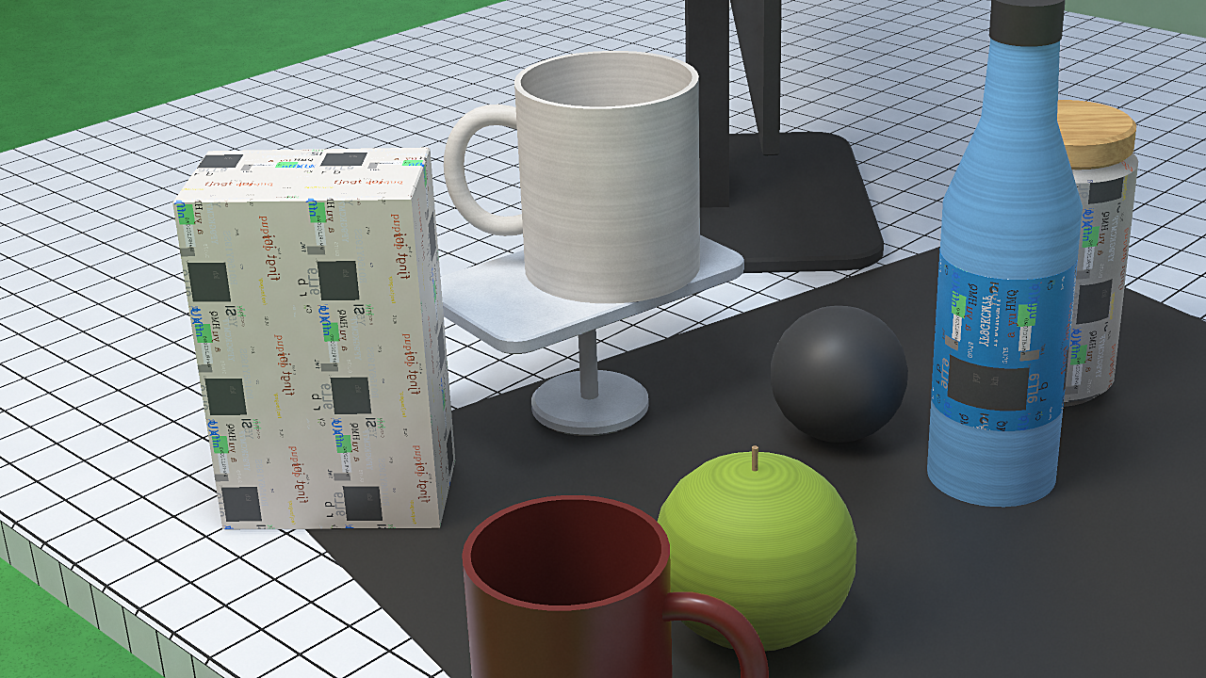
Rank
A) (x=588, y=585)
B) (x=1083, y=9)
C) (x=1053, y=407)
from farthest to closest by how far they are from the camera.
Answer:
1. (x=1083, y=9)
2. (x=1053, y=407)
3. (x=588, y=585)

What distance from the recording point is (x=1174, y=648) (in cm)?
70.5

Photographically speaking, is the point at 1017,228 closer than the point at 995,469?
Yes

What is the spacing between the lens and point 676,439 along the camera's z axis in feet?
2.85

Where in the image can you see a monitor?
[787, 190]

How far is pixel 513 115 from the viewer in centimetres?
83.1

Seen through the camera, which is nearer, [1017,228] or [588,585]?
[588,585]

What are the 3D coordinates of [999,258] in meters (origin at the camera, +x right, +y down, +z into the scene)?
(0.170, -0.035, 0.750)

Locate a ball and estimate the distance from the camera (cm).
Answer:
(839,374), 82.1 cm

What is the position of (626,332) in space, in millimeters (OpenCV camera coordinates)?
(13, -3, 979)

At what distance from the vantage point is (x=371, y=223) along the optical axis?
0.73 metres

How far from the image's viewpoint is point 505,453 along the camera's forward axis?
86.2 cm

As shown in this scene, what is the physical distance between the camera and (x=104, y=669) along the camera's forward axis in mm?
2021

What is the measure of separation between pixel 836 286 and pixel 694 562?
0.38 metres

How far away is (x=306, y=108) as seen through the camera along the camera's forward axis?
4.407ft

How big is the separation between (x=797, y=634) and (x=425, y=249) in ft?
0.77

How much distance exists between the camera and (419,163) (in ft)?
2.51

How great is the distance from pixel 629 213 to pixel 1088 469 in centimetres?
25.0

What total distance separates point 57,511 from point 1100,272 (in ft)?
1.68
